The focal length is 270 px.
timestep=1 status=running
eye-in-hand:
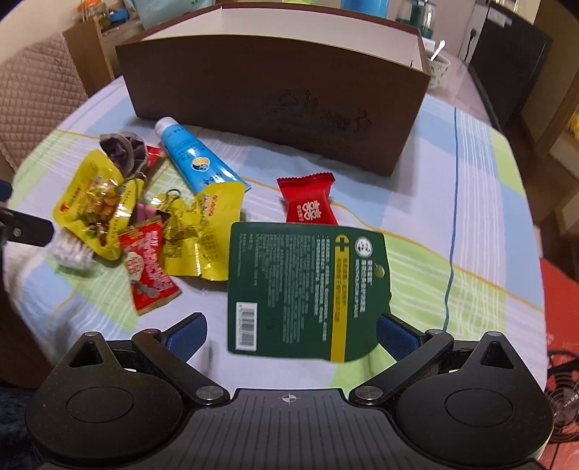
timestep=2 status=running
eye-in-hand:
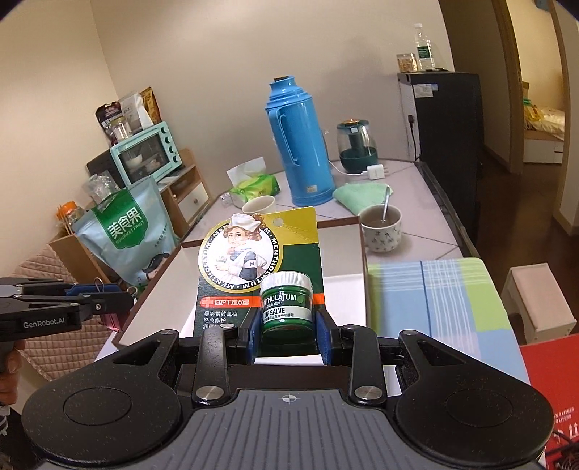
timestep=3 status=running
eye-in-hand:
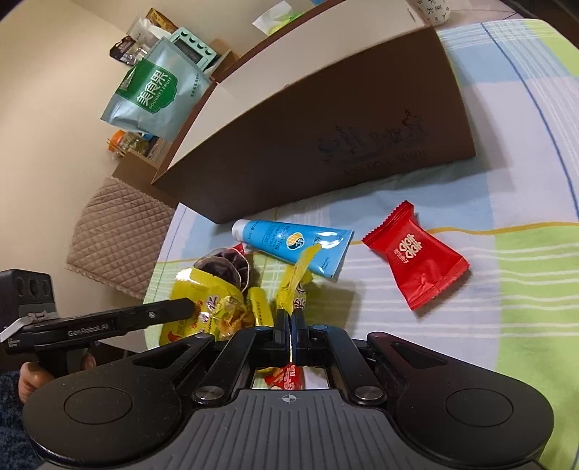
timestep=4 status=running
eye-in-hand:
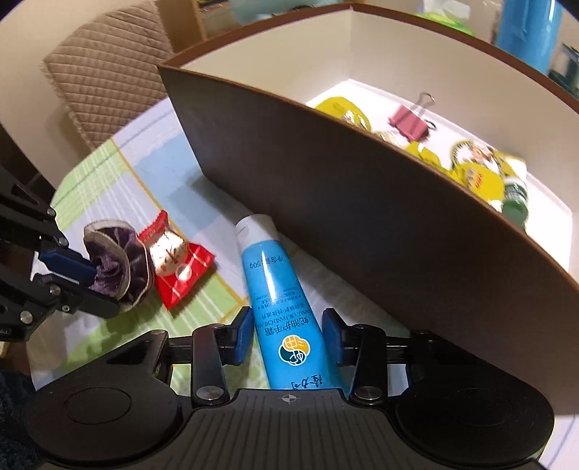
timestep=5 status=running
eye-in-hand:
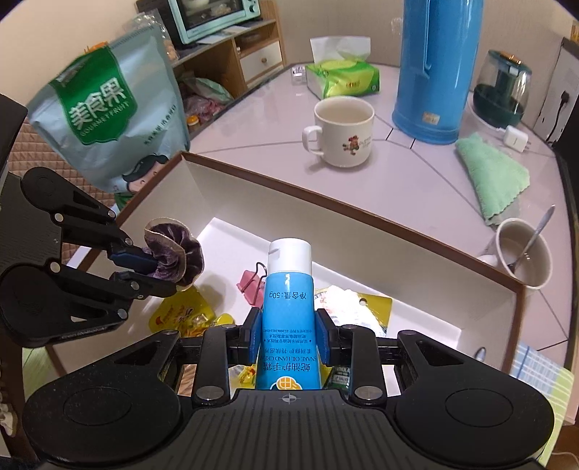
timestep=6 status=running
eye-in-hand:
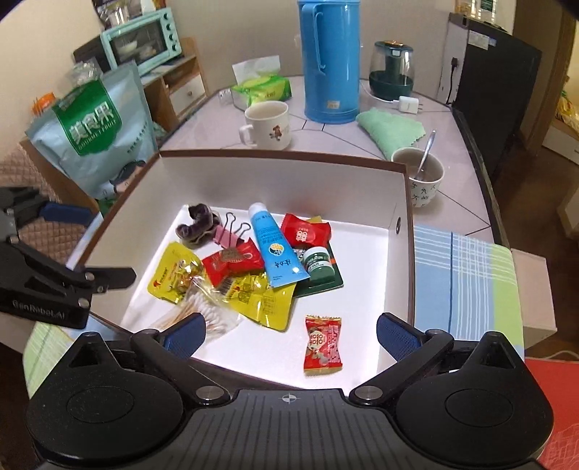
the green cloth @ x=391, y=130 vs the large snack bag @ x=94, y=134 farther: the green cloth
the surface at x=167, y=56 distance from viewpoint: 0.97 m
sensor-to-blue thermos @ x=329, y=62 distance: 0.43 m
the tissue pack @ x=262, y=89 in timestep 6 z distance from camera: 0.59 m
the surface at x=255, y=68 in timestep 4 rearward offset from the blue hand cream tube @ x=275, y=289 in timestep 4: 0.06 m
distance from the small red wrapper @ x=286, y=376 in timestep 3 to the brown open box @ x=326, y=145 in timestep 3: 0.18 m
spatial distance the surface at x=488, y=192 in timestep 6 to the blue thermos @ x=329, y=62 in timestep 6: 0.40 m
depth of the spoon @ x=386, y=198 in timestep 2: 0.51 m
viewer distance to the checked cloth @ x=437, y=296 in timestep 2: 0.38 m
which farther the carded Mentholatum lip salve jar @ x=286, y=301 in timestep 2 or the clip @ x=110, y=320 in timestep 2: the clip
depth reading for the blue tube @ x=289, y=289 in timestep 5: 0.14 m
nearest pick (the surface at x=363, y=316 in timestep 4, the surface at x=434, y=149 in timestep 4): the surface at x=363, y=316 in timestep 4
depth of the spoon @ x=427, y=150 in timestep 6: 0.37 m
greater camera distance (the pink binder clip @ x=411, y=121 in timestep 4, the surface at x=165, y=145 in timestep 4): the surface at x=165, y=145 in timestep 4
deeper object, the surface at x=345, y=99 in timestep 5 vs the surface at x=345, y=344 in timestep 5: the surface at x=345, y=99 in timestep 5
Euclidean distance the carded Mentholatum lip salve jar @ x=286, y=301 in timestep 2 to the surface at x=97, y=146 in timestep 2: 1.63 m
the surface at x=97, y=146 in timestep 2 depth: 1.17 m
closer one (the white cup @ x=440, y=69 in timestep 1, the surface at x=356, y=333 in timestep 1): the surface at x=356, y=333 in timestep 1
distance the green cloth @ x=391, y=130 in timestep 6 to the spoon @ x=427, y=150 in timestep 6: 0.14 m
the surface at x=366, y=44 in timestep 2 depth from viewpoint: 0.92 m
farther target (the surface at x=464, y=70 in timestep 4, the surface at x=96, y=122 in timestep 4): the surface at x=96, y=122 in timestep 4
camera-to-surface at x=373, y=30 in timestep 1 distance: 0.29 m
